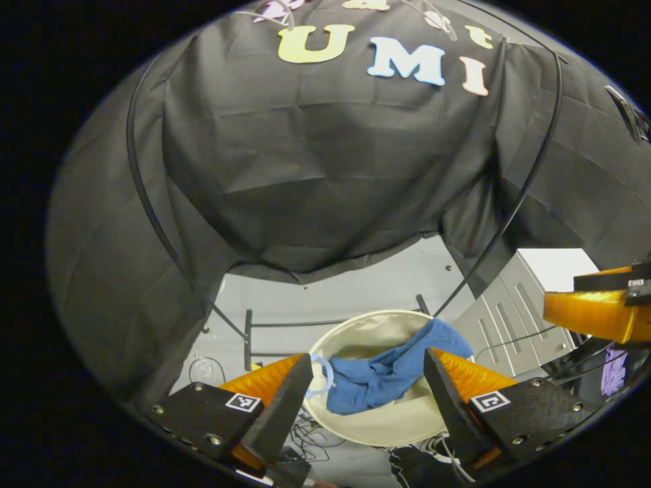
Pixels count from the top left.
How far into the scene is pixel [248, 253], counting from the camera? Write numbers in words. One hundred fifteen centimetres
Range to pixel [488, 185]? Write numbers in words. Ninety-two centimetres
Please tell me the depth of pixel [352, 236] as seen from the camera. Write numbers in words. One hundred eleven centimetres
How far away from the viewer does pixel [362, 306] sit? Write numbers in words. One hundred four centimetres
Quick one: depth of pixel [461, 230]? Write numbers in words. One hundred twelve centimetres
Estimate depth: pixel [464, 238]. Write numbers in words. One hundred twelve centimetres
From where this photo was taken, how far away is pixel [409, 245]? Write numbers in words. One hundred twenty-five centimetres
